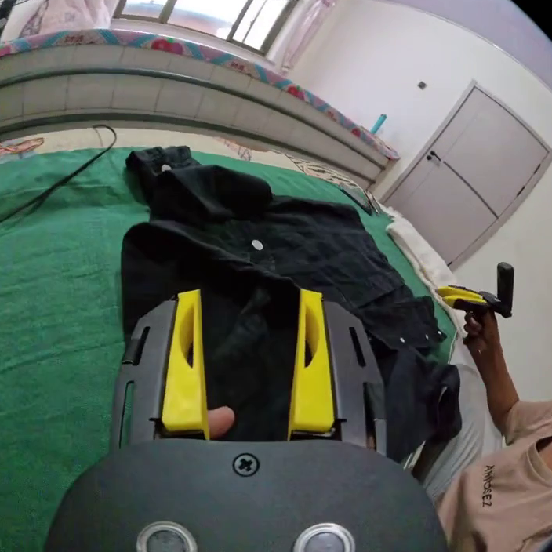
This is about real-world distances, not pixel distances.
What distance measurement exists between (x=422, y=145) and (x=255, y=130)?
7.102ft

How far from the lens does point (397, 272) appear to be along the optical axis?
643 mm

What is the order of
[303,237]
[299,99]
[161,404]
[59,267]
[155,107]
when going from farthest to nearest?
[299,99], [155,107], [303,237], [59,267], [161,404]

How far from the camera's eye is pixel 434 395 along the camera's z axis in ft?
1.11

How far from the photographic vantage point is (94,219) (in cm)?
27.5

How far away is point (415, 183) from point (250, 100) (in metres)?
2.20

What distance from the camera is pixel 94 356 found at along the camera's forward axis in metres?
0.16

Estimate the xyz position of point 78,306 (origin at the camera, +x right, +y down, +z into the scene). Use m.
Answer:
(-0.221, 0.030, 0.182)

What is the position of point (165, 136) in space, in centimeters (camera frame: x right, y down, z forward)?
(-35.4, -47.8, 60.1)

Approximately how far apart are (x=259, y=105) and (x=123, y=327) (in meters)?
1.57

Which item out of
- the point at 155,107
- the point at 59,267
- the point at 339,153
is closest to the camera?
the point at 59,267

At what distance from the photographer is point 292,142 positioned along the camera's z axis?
162.5cm

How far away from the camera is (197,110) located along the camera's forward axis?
1058 mm

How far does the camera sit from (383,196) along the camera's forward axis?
8.725 feet

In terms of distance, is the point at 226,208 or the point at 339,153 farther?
the point at 339,153

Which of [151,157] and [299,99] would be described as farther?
[299,99]

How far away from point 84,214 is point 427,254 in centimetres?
125.2

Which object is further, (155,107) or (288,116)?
(288,116)

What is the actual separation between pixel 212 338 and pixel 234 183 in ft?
0.98

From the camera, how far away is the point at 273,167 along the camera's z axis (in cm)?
73.2

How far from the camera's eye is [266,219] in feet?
1.57

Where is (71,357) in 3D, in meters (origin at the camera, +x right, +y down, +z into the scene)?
(-0.203, 0.078, 0.149)

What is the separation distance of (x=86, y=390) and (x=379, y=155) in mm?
3026
